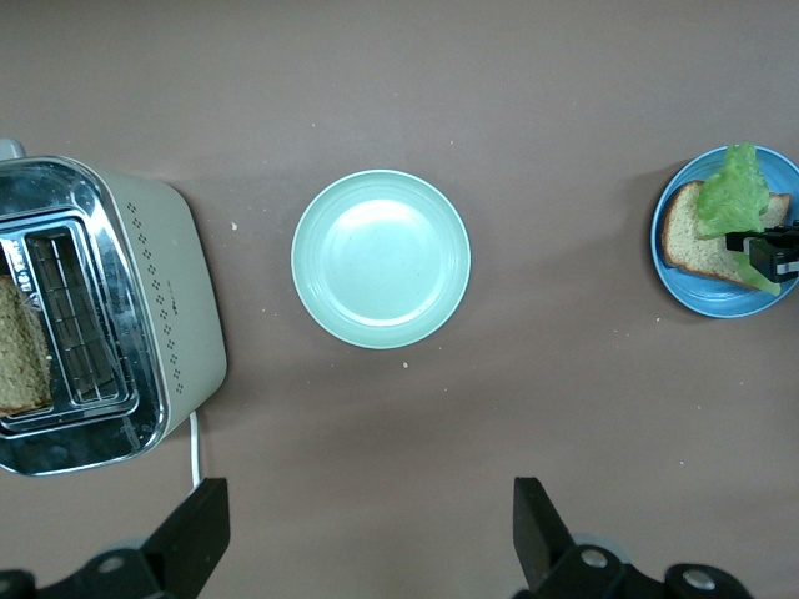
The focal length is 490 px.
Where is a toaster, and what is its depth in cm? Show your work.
Location: (104, 258)
Endpoints: (112, 171), (112, 462)
Apparent span = 462 − 171 = 291 px
Actual span ≈ 23.8 cm
Depth = focal length × actual span ÷ apparent span = 490 × 23.8 ÷ 291 = 40.1 cm
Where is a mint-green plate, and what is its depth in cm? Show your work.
Location: (381, 256)
Endpoints: (317, 196), (443, 322)
Apparent span = √((443 − 317)² + (322 − 196)²) = 178 px
Actual span ≈ 19.9 cm
Depth = focal length × actual span ÷ apparent span = 490 × 19.9 ÷ 178 = 54.8 cm
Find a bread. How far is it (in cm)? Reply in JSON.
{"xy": [697, 256], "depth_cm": 55.1}
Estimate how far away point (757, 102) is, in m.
0.558
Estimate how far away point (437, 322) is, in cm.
55.5
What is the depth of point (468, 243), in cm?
54.0
